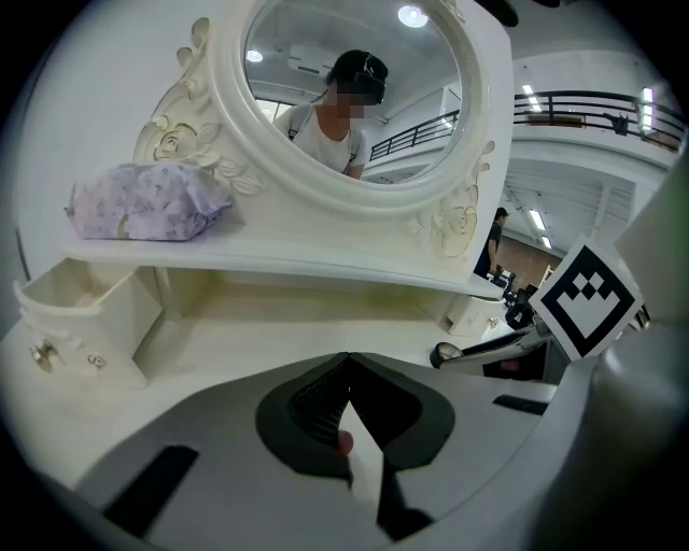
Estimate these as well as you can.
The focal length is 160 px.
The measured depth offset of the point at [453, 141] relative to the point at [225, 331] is 0.11 m.
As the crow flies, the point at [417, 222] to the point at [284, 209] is 0.23 m.
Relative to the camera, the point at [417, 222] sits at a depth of 0.28 m.
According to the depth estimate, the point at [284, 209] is 0.21 m from the camera.
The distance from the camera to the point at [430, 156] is 3.02 m.
